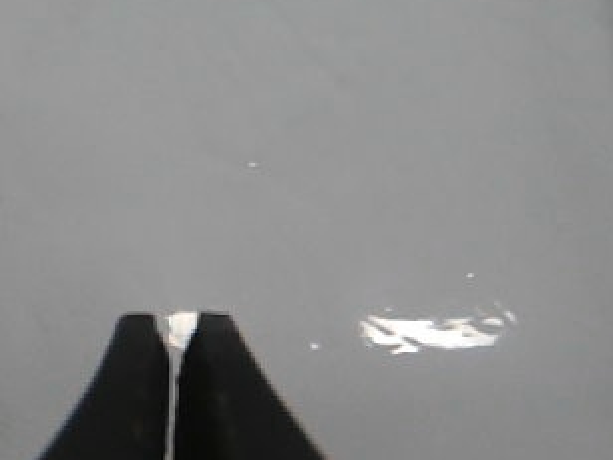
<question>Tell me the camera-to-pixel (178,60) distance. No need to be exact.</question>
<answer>21 cm</answer>
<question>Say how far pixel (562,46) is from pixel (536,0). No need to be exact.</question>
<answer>1 cm</answer>
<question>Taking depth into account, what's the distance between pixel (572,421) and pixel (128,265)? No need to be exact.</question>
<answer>10 cm</answer>
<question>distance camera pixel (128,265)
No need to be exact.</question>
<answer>21 cm</answer>
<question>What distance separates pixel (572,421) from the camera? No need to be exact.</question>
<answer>23 cm</answer>
